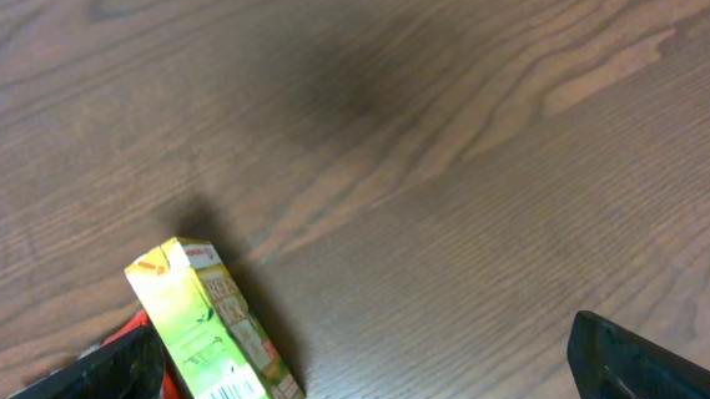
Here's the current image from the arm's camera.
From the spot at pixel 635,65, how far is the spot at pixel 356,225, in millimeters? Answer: It comes to 243 mm.
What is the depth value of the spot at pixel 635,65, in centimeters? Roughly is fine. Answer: Maybe 30 cm.
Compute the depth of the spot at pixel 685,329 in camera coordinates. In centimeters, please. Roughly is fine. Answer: Its depth is about 27 cm.
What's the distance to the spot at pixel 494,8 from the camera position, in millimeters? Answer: It's roughly 320 mm from the lens.
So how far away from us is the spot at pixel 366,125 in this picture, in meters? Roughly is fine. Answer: 0.31 m.
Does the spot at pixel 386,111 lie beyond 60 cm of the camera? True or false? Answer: false
